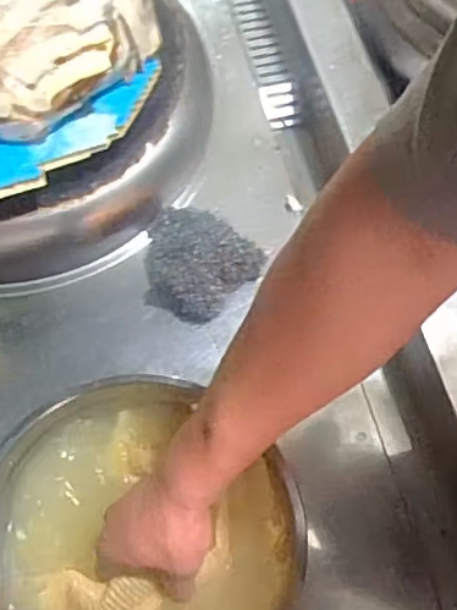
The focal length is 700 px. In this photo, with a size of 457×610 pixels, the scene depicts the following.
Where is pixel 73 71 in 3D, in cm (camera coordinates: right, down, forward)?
(-14.0, -21.1, 65.8)

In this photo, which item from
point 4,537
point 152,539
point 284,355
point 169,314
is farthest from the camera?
point 169,314

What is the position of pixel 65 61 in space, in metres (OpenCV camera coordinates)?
(-0.149, -0.221, 0.662)

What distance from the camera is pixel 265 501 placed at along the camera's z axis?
0.569 m

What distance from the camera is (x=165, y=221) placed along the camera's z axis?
77.5 cm

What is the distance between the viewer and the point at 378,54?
2.765 feet

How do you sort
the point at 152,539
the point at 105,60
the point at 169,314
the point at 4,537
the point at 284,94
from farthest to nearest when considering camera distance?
1. the point at 284,94
2. the point at 169,314
3. the point at 105,60
4. the point at 4,537
5. the point at 152,539

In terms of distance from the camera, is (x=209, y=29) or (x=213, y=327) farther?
(x=209, y=29)

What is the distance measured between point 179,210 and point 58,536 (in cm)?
36.1

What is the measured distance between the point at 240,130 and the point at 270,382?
0.463m

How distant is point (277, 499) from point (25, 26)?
47.8cm

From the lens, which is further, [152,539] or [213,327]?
[213,327]

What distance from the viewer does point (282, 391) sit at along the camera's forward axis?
43.5 cm

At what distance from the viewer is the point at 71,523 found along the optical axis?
0.607m

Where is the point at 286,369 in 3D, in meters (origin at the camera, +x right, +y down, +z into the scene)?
(0.036, 0.040, 0.430)

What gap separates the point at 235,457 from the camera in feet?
1.496

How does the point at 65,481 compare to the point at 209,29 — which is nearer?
the point at 65,481

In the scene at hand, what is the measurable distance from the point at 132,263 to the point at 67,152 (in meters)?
0.138

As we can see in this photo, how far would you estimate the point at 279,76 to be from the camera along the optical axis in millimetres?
905

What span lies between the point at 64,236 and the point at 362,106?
0.383 metres

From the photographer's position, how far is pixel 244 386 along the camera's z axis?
1.458 ft

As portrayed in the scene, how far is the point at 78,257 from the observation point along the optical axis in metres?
0.762

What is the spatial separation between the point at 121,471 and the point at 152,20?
0.440m
